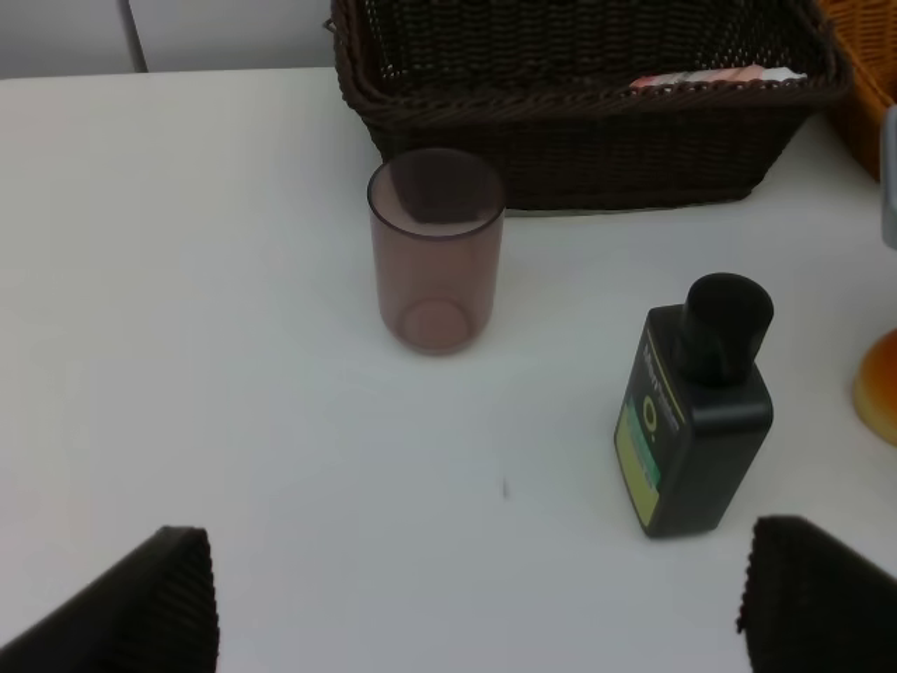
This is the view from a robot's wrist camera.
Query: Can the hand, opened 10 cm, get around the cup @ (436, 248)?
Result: Yep
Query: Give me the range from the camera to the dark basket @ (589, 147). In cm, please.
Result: 49.5 cm
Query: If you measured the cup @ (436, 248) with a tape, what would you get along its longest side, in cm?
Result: 11.1 cm
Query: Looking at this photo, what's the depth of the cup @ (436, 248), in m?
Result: 0.402 m
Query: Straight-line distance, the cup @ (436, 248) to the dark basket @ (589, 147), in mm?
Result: 144 mm
